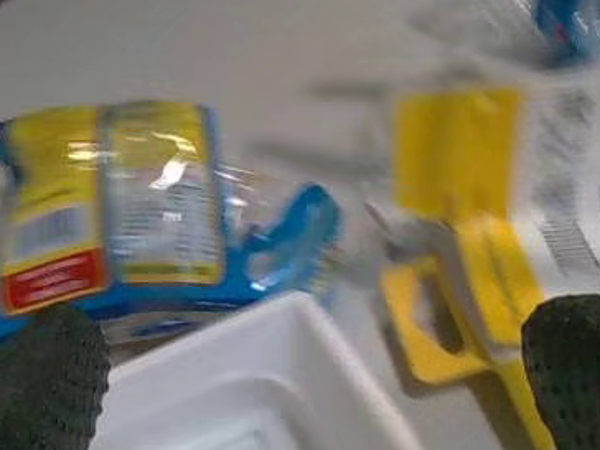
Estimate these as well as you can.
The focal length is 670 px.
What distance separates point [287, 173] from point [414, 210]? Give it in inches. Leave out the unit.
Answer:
4.1
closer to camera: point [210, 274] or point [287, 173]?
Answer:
point [210, 274]
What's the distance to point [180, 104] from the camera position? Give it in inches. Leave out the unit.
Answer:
10.8
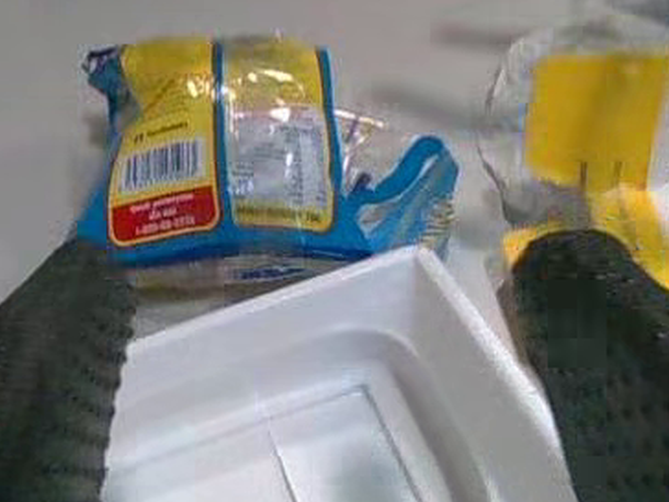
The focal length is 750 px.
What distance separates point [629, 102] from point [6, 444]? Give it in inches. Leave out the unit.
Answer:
7.6
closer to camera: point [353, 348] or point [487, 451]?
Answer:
point [487, 451]
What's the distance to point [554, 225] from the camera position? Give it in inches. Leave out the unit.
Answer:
9.1
